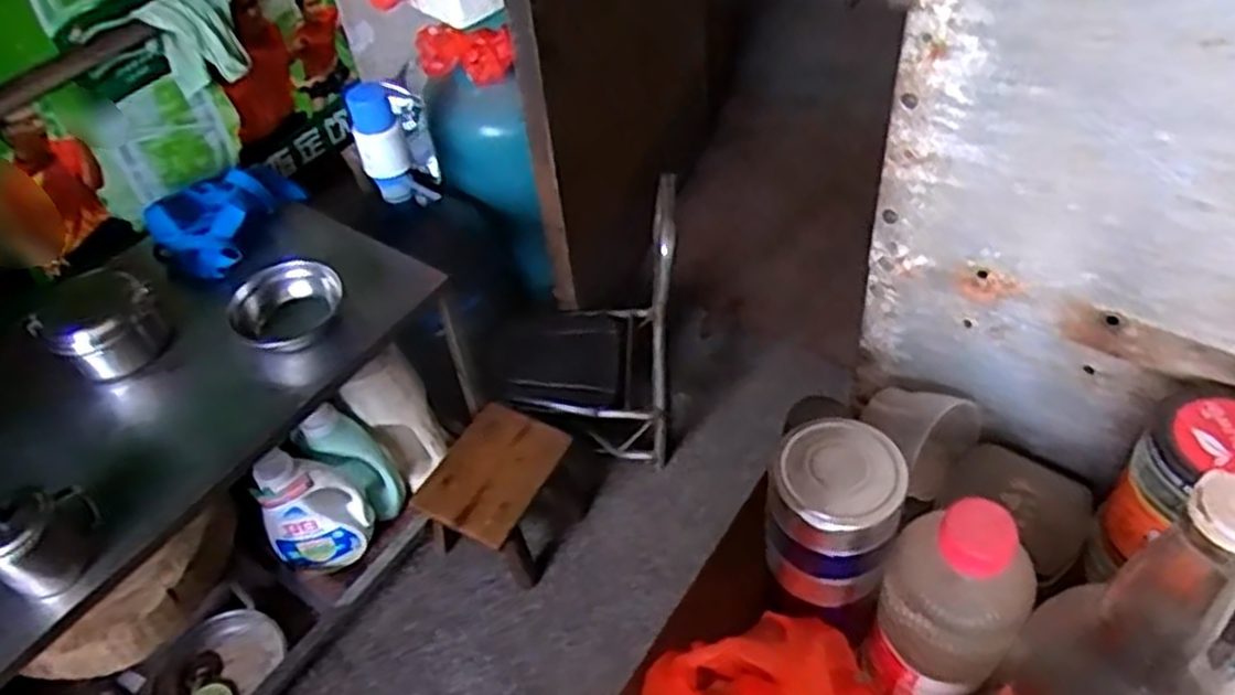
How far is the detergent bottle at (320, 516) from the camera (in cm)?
144.0
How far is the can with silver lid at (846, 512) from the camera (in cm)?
44.9
